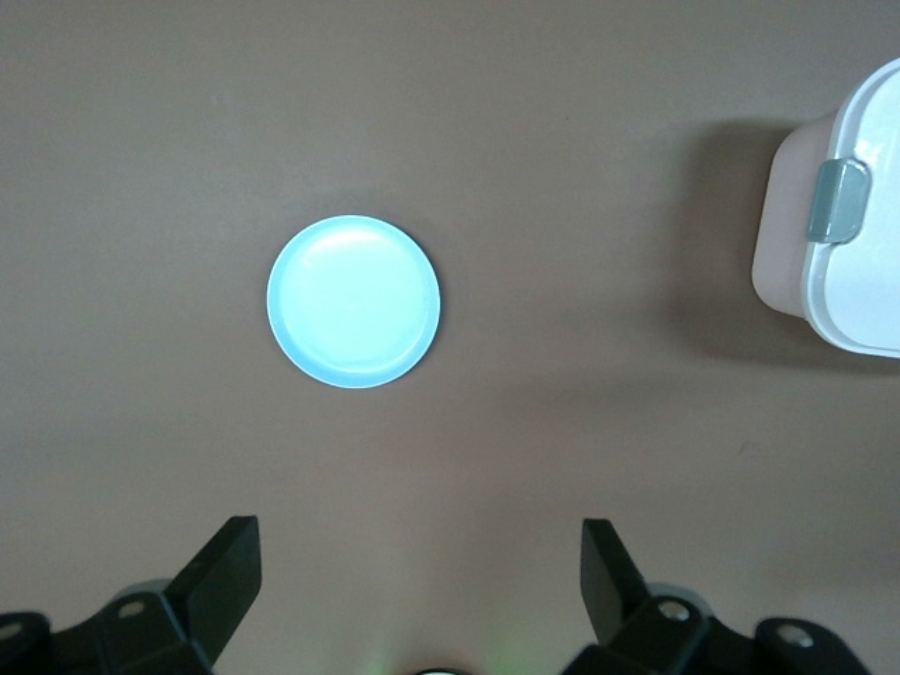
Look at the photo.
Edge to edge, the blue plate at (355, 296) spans 19 cm.
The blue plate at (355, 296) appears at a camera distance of 60 cm.
